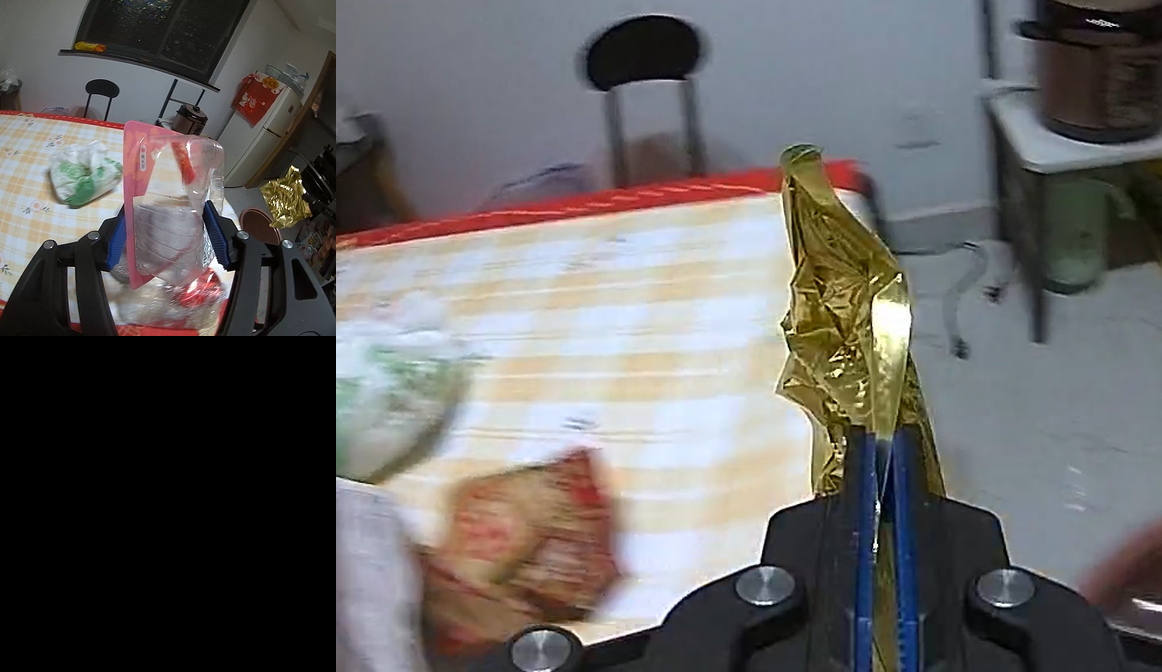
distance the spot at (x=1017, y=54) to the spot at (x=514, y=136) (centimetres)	113
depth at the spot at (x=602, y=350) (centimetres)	54
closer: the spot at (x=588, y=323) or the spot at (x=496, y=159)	spot at (x=588, y=323)
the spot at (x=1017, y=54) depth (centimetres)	136
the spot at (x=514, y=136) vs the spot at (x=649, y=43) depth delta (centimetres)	43
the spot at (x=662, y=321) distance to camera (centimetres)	54
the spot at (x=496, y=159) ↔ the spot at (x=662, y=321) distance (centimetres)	124
